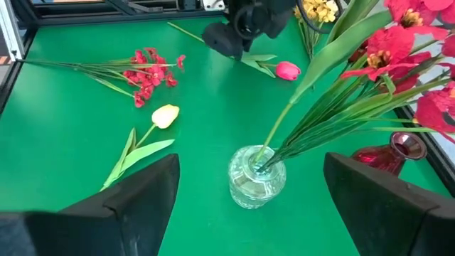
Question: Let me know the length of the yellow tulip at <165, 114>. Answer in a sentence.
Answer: In real life, the yellow tulip at <165, 114> is about 1.9 inches long.

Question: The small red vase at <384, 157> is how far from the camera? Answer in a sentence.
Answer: The picture puts the small red vase at <384, 157> at a depth of 12.2 inches.

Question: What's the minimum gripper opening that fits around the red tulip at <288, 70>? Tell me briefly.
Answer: The red tulip at <288, 70> measures 1.8 inches across.

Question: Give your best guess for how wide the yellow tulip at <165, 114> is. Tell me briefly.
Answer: The yellow tulip at <165, 114> is approximately 1.2 inches in width.

